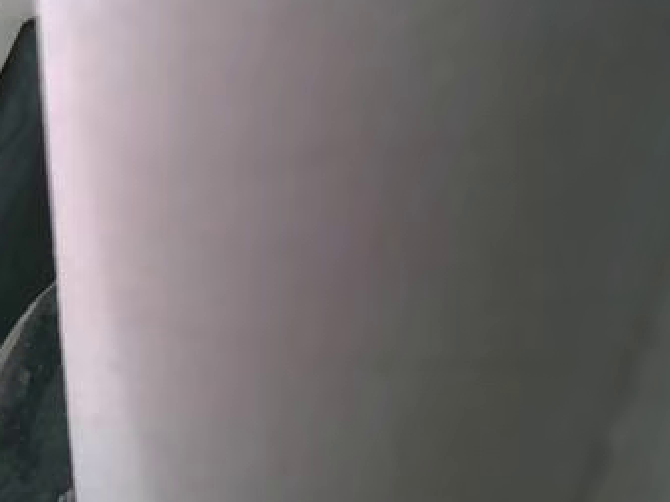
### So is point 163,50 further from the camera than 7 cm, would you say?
No.

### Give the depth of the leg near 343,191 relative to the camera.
Depth: 4.7 cm.

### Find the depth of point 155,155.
It's 5.0 cm away.

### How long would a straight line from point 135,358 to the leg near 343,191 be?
Estimated: 2.1 cm.

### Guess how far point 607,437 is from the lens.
Close to 5.8 cm.

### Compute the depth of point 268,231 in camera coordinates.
Maybe 4.9 cm.

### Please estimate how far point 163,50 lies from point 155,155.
Close to 0.7 cm.

